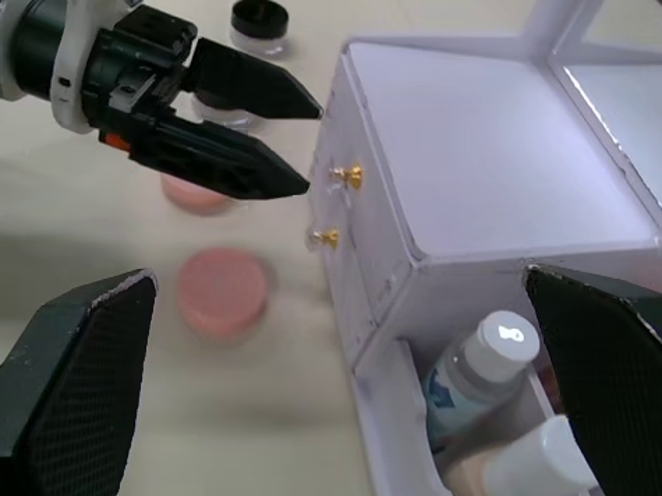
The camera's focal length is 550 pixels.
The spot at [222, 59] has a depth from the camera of 28.5 centimeters.
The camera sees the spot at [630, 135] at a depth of 29.4 centimeters.
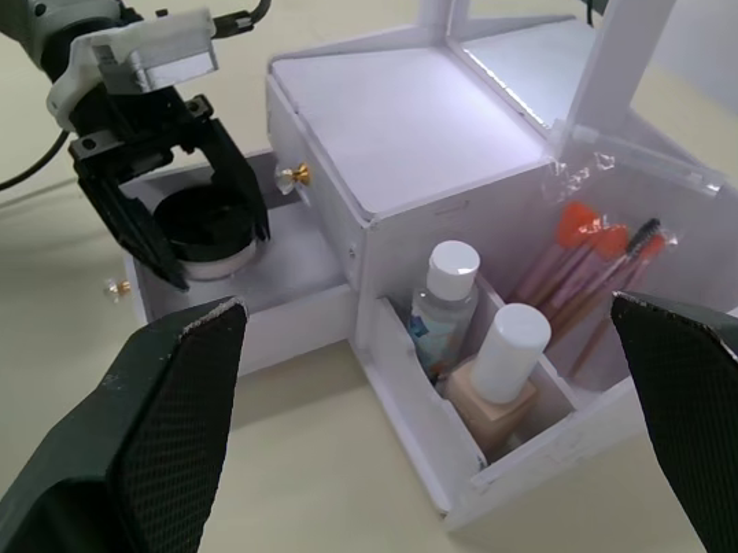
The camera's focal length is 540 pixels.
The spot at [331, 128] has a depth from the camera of 30.2 centimeters.
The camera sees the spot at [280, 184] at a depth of 31.9 centimeters.
